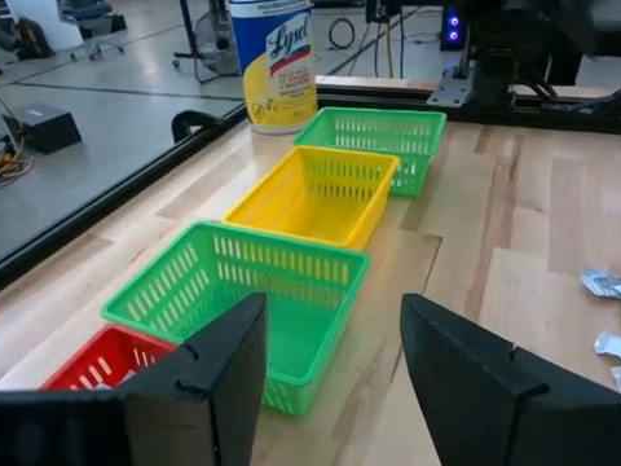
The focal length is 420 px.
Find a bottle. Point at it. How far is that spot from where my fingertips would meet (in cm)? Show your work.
Where the fingertips would meet: pixel (336, 310), depth ~ 11.0 cm
Bottle: pixel (272, 21), depth ~ 52.7 cm
Ahead = object depth - fingertip depth = 52.7 - 11.0 = 41.7 cm
Right of the fingertips ~ -4.2 cm
Down from the fingertips ~ -29.1 cm
Total distance = sqrt(ahead**2 + right**2 + down**2) = sqrt(41.7**2 + (-4.2)**2 + (-29.1)**2) = 51.0 cm
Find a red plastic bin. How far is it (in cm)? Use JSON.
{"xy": [122, 350], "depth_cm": 26.3}
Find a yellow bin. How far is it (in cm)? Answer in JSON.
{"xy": [317, 199], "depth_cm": 45.6}
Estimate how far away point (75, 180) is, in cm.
250.3
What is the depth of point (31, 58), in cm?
504.3
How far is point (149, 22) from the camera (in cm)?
558.7
